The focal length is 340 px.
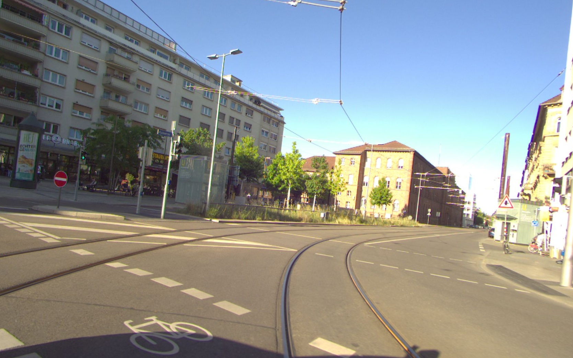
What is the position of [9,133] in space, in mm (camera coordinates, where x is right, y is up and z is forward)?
(-28336, 4415, 34866)

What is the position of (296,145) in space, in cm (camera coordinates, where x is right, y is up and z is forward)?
(77, 254, 2728)

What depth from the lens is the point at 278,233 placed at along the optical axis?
55.3 feet

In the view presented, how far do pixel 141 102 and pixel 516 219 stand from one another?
157 feet

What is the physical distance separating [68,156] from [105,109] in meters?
7.25

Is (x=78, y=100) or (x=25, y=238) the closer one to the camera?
(x=25, y=238)

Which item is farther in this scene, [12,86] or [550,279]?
[12,86]

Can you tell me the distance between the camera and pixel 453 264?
41.6 feet

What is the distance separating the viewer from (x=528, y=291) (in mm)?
9081

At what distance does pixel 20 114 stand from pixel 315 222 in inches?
1273

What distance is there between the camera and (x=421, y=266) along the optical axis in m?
10.9

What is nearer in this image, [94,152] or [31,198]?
[31,198]

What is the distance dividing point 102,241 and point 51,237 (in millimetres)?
1146

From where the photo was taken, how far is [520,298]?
7953 mm

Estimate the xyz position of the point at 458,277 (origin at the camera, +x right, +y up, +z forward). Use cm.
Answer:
(507, -279, 981)

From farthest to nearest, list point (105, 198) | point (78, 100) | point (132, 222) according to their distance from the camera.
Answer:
point (78, 100), point (105, 198), point (132, 222)

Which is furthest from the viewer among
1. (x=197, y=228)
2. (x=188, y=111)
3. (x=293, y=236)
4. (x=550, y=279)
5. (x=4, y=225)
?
(x=188, y=111)

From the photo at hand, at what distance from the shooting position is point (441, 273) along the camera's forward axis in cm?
1006

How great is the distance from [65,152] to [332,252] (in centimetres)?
4002

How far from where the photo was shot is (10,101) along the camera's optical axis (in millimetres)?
34923

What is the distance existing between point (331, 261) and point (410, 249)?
822cm

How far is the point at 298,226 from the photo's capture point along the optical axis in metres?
23.3

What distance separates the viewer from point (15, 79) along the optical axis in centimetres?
3517
